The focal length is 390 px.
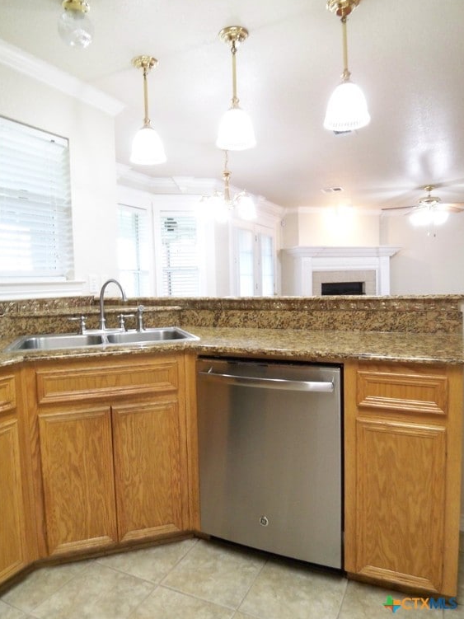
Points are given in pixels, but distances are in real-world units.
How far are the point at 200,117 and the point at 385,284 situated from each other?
4868mm

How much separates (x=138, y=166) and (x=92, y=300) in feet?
7.16

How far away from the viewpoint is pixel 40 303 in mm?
2260

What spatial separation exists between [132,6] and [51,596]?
96.8 inches

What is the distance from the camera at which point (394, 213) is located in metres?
6.69

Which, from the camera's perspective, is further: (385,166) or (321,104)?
(385,166)

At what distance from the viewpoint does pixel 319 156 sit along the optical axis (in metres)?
3.91

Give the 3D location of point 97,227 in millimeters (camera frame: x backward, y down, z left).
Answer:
(-2631, -556, 905)

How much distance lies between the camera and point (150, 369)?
1.67 metres

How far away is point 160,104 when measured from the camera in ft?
8.87

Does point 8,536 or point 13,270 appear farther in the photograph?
point 13,270

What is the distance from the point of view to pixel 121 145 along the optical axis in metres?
3.51

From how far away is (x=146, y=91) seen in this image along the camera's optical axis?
2.04 m

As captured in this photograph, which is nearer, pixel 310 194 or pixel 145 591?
pixel 145 591

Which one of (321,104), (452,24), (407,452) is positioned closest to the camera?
(407,452)

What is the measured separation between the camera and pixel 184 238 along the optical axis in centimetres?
480

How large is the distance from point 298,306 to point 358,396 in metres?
0.77

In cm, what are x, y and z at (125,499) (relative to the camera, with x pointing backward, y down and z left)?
(-167, 81, 45)

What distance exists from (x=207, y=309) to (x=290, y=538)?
4.10 ft

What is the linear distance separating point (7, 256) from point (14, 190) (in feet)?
1.24

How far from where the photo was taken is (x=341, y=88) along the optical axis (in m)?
1.49

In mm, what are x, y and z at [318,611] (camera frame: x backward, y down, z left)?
(-1388, 1075, -309)

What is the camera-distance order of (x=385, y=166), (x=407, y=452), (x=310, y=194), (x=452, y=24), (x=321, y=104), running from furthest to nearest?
(x=310, y=194), (x=385, y=166), (x=321, y=104), (x=452, y=24), (x=407, y=452)
